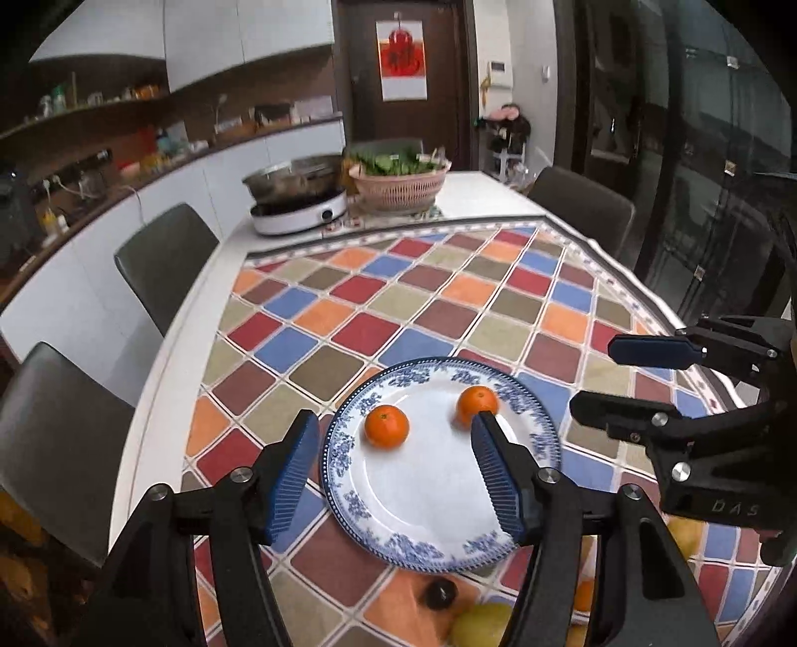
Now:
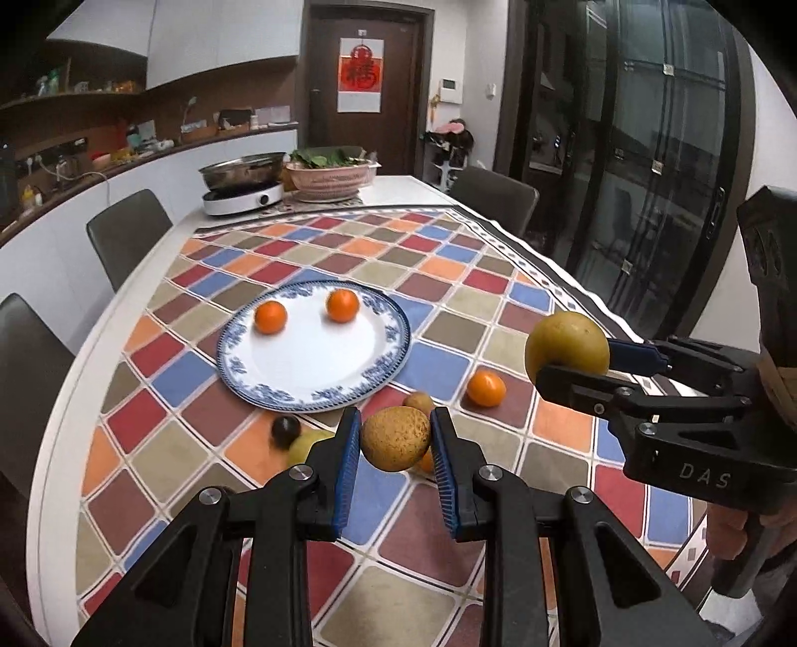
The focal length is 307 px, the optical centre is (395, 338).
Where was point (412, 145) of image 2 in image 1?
[465, 132]
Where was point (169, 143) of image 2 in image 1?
[202, 144]
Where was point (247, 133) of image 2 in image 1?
[288, 128]
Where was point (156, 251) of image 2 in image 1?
[202, 285]
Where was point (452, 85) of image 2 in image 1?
[501, 67]
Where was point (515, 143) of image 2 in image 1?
[575, 130]
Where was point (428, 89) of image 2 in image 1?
[476, 73]
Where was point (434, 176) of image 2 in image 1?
[492, 165]
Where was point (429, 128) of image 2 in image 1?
[482, 114]
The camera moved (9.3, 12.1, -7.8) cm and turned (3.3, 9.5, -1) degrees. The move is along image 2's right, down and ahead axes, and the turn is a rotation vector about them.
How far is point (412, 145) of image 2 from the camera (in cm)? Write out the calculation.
In image 1: (465, 132)
Lens distortion: too large to triangulate
Estimated depth ≈ 212.0 cm
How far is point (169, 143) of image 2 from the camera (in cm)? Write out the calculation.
In image 1: (202, 144)
Lens distortion: too large to triangulate
Estimated depth ≈ 129.2 cm
